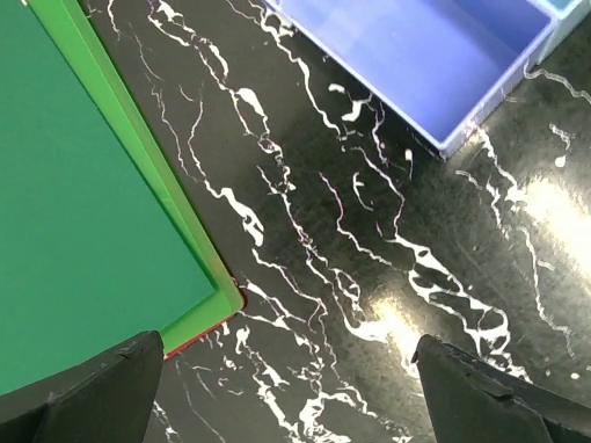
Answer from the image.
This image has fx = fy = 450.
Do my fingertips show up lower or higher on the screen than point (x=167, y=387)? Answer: In the image, the fingertips appear higher than point (x=167, y=387).
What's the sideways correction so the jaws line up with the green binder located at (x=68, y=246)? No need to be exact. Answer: 185 mm left.
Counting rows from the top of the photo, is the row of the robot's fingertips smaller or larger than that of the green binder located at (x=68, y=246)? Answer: The row number is larger for the robot's fingertips.
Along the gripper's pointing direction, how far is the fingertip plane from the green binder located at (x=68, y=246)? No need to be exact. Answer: The green binder located at (x=68, y=246) is 177 mm ahead.
